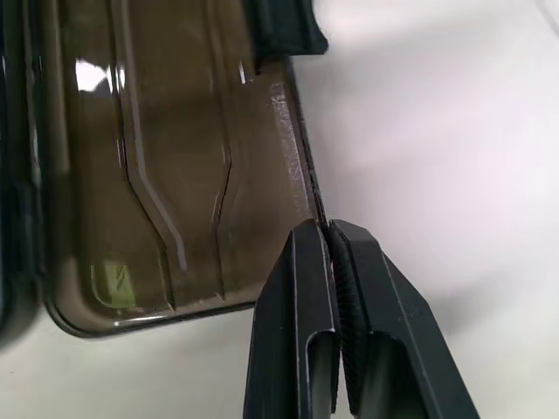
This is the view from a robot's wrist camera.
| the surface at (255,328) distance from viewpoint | 61 millimetres |
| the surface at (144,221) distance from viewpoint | 113 millimetres |
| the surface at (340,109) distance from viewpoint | 135 millimetres |
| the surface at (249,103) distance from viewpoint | 120 millimetres |
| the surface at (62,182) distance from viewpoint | 112 millimetres |
